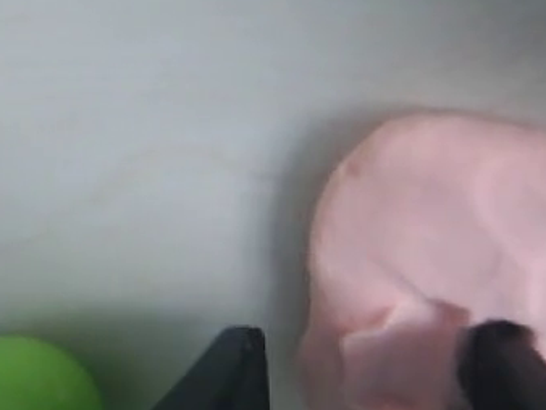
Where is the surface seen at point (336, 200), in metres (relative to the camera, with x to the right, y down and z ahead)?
(0.009, -0.001, 0.110)

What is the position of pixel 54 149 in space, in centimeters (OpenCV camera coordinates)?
(-3.3, -0.9, 12.7)

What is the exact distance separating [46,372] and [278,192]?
0.047 metres

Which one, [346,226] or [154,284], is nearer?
[346,226]

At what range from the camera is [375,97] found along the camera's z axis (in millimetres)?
112

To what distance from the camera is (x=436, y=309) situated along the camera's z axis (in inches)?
4.33

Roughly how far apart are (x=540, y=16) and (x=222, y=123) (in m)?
0.048

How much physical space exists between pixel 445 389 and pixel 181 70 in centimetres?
5.9

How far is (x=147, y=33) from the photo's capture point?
0.115 m

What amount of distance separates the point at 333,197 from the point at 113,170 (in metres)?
0.037

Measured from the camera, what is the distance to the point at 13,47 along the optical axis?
12.1 cm

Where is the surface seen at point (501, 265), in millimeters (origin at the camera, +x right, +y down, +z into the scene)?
(31, 8, 107)

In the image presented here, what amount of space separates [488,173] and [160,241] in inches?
2.13

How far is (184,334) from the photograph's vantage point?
138mm

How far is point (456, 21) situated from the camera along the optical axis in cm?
10.5

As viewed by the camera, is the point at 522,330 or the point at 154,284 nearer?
the point at 522,330

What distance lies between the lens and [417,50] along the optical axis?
10.8 centimetres

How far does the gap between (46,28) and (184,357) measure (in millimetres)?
59

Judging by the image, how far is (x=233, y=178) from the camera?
12.3 cm

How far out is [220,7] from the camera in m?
0.111
